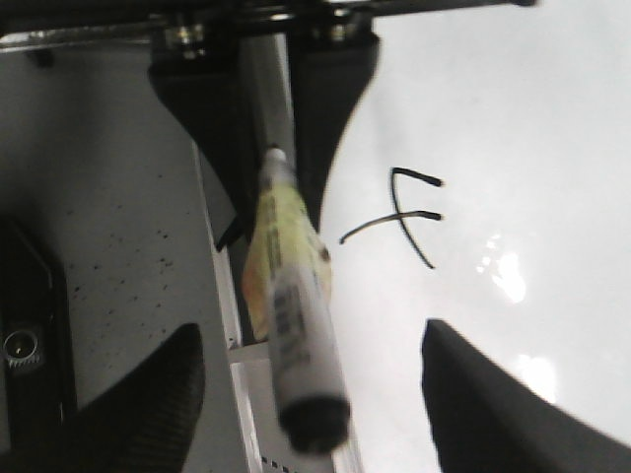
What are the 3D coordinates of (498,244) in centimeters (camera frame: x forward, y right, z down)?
(27.2, 10.1, 1.0)

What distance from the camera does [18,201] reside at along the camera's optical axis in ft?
3.389

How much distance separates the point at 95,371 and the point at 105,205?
36.1cm

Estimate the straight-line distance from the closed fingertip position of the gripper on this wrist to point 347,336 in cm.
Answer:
20.2

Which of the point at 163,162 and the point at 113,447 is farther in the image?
the point at 163,162

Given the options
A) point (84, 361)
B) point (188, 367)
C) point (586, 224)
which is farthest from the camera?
point (84, 361)

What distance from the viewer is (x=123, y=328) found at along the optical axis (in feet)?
3.402

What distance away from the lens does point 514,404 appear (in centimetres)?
7.8

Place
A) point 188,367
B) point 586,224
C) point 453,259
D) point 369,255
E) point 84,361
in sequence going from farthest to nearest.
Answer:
point 84,361 → point 369,255 → point 453,259 → point 586,224 → point 188,367

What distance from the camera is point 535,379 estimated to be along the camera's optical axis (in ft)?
0.848

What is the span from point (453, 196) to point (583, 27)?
111mm

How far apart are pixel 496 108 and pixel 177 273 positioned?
0.954 metres

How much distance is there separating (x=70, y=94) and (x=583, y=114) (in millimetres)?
1160

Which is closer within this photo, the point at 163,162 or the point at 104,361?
the point at 104,361

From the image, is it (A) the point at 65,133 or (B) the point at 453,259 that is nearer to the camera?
(B) the point at 453,259

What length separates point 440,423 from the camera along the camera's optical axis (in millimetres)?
103

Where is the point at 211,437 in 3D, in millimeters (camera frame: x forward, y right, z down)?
(1041, -231, 451)

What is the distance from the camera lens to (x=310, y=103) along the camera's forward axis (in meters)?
0.139

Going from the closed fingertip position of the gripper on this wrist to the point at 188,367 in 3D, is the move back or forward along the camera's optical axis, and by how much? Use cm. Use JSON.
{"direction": "back", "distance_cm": 2.2}

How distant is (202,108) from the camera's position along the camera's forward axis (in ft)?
0.433

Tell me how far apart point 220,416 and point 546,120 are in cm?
98.3

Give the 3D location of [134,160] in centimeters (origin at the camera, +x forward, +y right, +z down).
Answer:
(114.9, -43.8, -15.7)

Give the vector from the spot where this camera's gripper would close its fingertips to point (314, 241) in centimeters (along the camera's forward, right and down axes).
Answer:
(2.5, -0.2, -2.7)

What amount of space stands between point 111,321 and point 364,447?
0.869m

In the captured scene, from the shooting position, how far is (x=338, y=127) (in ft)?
0.476

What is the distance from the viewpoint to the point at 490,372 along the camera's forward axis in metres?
0.088

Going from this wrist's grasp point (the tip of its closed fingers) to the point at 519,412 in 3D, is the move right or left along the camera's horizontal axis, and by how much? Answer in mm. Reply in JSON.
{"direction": "right", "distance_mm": 30}
